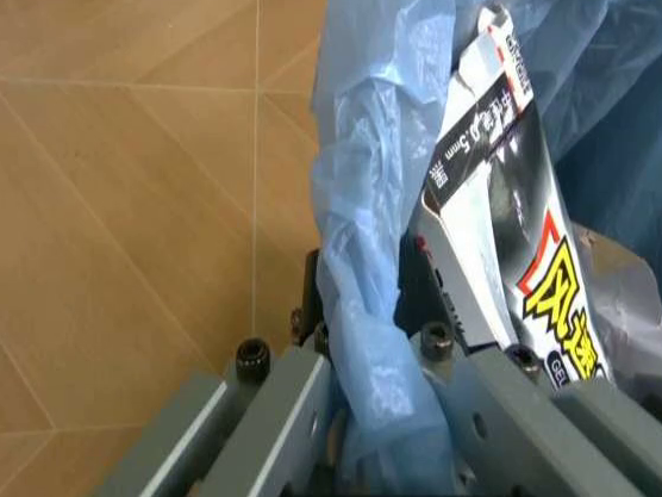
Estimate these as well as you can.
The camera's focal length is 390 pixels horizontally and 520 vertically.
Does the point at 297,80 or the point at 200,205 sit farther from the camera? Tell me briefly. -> Looks like the point at 297,80.
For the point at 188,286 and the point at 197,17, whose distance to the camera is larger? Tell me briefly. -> The point at 197,17 is further.
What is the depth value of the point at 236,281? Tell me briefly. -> Around 49.5 cm.
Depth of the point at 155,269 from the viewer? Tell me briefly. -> It's roughly 48.5 cm from the lens.
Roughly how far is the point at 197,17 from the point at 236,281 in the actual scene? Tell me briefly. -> Just about 41.9 cm.
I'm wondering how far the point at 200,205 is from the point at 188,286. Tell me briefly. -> Roughly 9.5 cm in a straight line.
